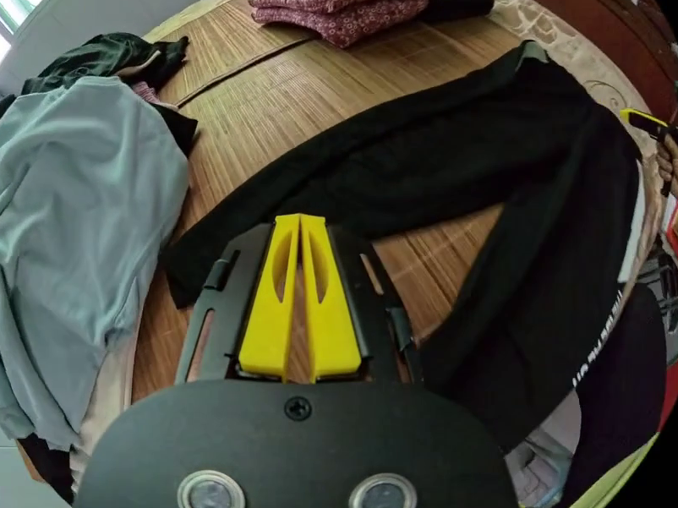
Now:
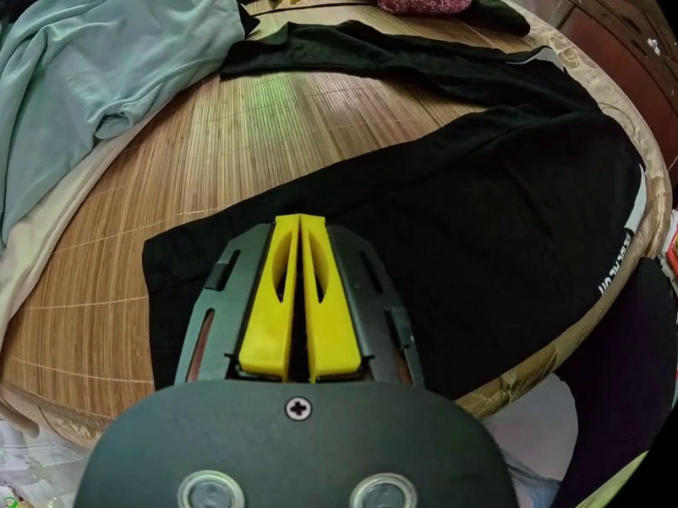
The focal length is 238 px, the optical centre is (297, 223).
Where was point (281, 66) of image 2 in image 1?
[245, 215]
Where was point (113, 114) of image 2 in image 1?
[112, 329]
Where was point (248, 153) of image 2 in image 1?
hidden
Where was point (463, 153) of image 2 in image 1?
[452, 320]
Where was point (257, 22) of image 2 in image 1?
[195, 123]
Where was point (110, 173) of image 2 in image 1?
[139, 373]
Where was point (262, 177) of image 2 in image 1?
hidden
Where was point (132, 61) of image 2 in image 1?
[92, 254]
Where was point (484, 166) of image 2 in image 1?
[472, 326]
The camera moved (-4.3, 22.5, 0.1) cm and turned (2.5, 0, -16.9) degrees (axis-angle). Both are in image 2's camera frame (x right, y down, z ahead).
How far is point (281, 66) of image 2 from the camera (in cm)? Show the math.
Same point in image 1: (245, 215)
Lens distortion: too large to triangulate
Depth ≈ 32.3 cm
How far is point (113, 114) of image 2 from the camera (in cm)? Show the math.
Same point in image 1: (112, 329)
Lens distortion: too large to triangulate
Depth ≈ 24.9 cm
